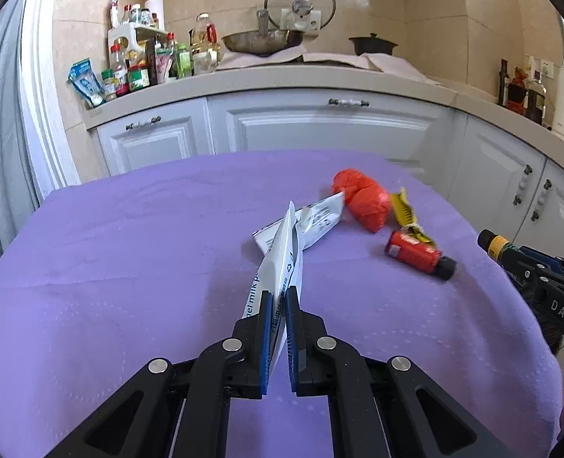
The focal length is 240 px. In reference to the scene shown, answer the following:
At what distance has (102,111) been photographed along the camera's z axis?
1.675 ft

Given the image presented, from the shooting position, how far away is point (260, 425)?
10.2 centimetres

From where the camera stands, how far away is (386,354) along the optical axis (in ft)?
0.438

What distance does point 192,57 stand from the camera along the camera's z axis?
2.125ft

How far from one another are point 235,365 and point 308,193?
256mm

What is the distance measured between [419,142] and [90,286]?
88.9cm

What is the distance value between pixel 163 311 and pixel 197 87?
1.923 ft

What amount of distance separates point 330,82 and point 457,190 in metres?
0.560

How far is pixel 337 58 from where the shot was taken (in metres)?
0.566

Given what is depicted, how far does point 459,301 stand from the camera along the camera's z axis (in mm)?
159

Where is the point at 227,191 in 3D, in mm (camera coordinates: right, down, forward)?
(-73, -51, 317)

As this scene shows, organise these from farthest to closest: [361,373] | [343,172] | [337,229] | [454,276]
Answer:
1. [343,172]
2. [337,229]
3. [454,276]
4. [361,373]

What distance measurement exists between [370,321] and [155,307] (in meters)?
0.169

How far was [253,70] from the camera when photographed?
1.696 feet

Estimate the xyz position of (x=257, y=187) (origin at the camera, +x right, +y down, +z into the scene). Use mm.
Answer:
(-33, -56, 321)

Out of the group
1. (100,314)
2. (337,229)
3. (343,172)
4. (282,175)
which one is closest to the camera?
(100,314)

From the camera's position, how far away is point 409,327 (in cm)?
14.8

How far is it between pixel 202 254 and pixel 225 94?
1.710 feet

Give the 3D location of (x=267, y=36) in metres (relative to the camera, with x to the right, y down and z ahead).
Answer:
(-0.044, -0.628, 0.591)

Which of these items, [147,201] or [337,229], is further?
[147,201]

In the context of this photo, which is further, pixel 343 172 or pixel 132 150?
pixel 132 150

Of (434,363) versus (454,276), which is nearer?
(434,363)

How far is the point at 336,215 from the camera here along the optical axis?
0.227 meters
